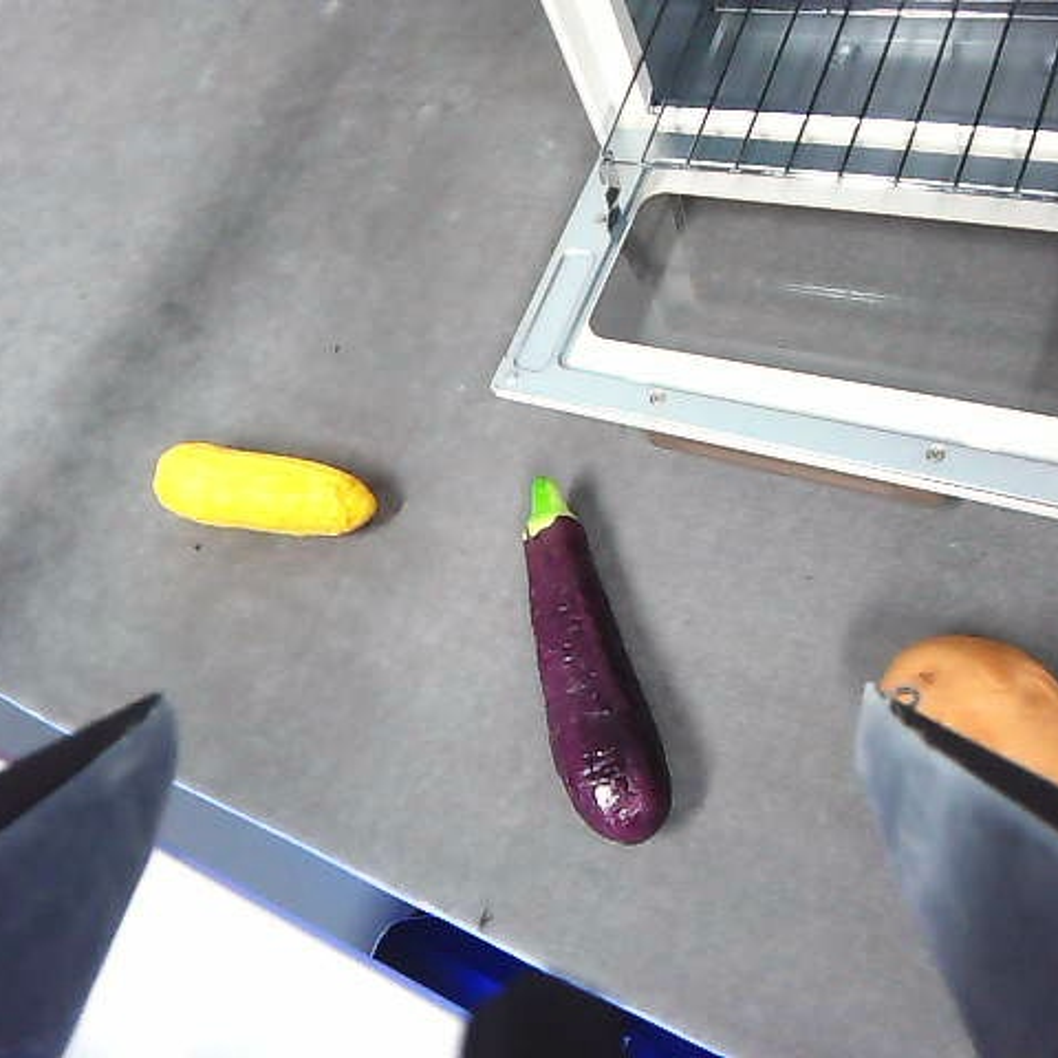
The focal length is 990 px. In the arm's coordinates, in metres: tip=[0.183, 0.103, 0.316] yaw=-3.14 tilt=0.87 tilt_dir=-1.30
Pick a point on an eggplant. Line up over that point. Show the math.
Eggplant: pixel (605, 739)
Going straight down, the gripper lands at: (751, 921)
Offset right in the image ≈ -0.048 m
Offset up in the image ≈ 0.066 m
Image right, in the arm's axes = (cos(yaw), sin(yaw)) = (cos(-3.14), sin(-3.14)) = (-1.000, -0.002)
Image up, in the arm's axes = (-sin(yaw), cos(yaw)) = (0.002, -1.000)
Move = offset right * image right + offset up * image up = -0.048 * (-1.000, -0.002) + 0.066 * (0.002, -1.000) = (0.048, -0.066) m
Target = tip + move = (0.183, 0.103) + (0.048, -0.066) = (0.231, 0.037) m
Length of the move = sqrt(0.048^2 + (-0.066)^2) = 0.082 m
Lined up before the move (within 0.02 m)? 0.082 >= 0.02, so no
